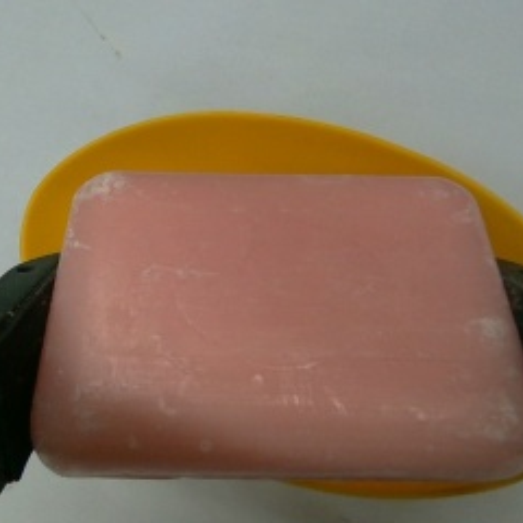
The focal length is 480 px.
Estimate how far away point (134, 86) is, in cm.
19.8
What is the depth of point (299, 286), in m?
0.07
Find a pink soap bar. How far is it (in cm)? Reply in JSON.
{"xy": [284, 343], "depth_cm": 7.0}
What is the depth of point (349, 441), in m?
0.06
